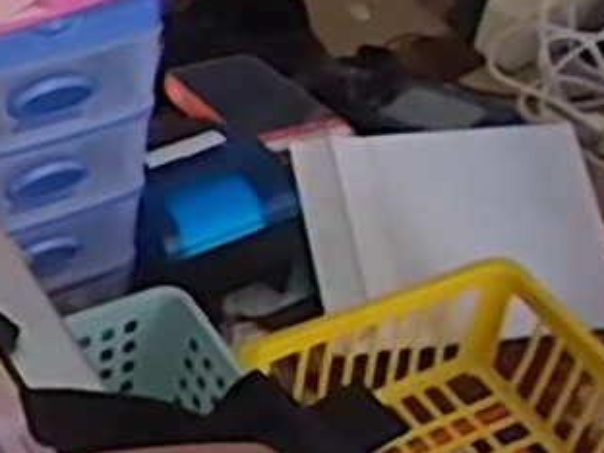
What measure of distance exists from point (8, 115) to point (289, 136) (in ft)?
0.90

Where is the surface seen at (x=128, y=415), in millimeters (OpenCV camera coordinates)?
(-58, 64, 445)

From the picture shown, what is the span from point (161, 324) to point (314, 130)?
0.665 ft

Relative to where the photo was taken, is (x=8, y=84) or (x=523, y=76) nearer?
(x=8, y=84)

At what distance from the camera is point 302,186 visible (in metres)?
0.86

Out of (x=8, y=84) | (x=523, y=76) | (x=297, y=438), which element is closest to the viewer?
(x=297, y=438)

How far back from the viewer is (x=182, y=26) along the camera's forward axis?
76.01 inches

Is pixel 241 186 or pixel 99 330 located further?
pixel 241 186

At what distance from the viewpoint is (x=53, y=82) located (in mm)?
661

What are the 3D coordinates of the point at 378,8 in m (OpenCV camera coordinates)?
(0.119, -0.345, 2.116)

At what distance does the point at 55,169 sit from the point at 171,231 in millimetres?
102

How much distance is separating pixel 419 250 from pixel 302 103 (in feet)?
0.49

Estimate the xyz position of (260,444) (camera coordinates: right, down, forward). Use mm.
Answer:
(-13, 63, 391)

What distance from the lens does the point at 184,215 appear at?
80.0 cm

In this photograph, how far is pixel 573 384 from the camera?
2.690 ft

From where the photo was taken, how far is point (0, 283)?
1.608 ft

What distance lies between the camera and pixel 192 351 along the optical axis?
2.415ft

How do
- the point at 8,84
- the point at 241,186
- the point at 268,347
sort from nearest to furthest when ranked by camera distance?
1. the point at 8,84
2. the point at 268,347
3. the point at 241,186

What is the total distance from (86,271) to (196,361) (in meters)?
0.08

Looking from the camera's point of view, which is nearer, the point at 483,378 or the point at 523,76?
the point at 483,378

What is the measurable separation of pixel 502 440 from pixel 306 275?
0.497ft

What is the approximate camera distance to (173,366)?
74.4 cm

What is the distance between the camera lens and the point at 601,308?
34.89 inches
